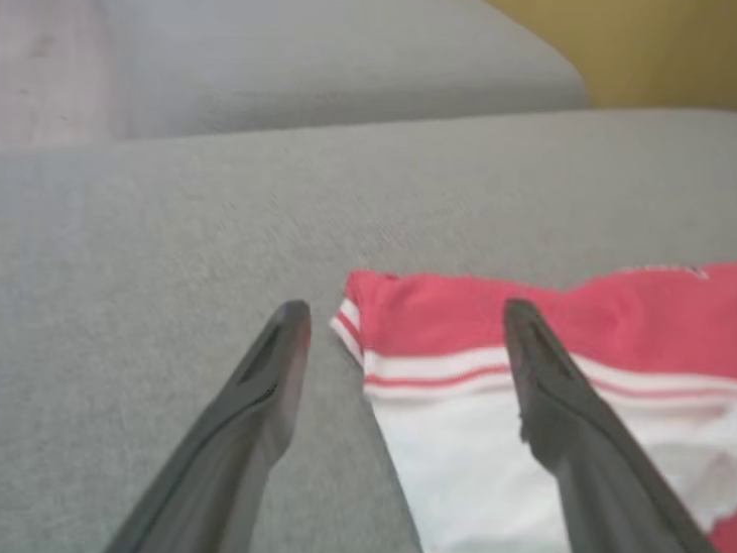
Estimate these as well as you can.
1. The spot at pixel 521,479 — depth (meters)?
Looks like 0.15 m.
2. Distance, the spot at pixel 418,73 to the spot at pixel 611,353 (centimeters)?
About 42 cm.
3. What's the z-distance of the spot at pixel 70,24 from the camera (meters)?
Approximately 1.31 m.
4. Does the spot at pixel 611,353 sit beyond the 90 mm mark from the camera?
yes
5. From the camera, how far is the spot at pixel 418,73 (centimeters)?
53 cm.
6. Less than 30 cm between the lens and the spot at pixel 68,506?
yes
